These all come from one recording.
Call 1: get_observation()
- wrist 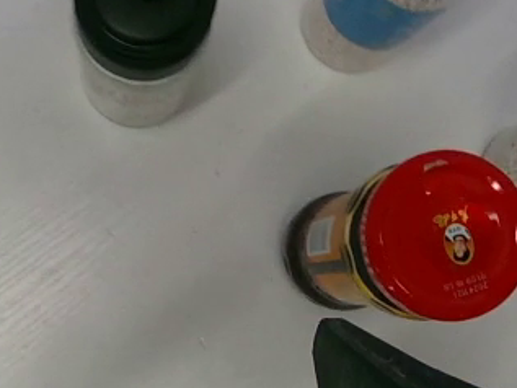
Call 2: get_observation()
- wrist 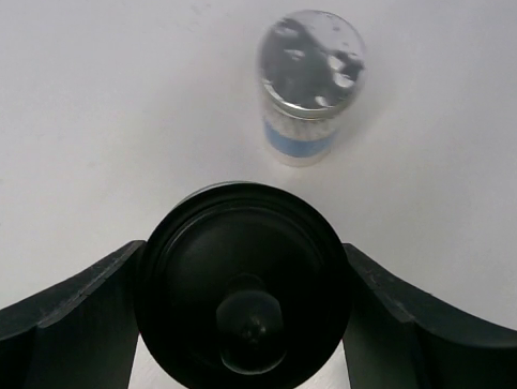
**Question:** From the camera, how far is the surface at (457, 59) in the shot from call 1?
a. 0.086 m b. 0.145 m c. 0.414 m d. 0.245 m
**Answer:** c

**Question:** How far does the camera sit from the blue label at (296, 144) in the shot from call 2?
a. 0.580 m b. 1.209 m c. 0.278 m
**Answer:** c

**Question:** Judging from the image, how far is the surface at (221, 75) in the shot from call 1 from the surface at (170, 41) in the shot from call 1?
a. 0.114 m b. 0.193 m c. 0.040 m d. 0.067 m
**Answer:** a

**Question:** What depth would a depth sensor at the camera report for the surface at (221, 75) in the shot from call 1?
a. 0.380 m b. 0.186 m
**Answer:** a

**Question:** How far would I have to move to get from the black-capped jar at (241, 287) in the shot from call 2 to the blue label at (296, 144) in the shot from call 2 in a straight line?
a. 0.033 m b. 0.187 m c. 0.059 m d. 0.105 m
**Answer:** b

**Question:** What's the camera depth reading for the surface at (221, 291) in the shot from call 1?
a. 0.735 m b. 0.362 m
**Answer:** b

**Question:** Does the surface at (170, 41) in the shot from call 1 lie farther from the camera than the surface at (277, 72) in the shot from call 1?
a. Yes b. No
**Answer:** b

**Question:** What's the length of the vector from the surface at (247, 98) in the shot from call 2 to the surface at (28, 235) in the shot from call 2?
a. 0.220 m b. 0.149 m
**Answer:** a

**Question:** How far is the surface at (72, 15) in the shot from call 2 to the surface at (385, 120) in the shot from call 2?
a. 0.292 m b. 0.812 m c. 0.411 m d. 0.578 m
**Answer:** a

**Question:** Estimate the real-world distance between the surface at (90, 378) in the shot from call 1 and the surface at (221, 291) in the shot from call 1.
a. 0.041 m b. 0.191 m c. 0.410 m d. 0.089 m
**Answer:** d

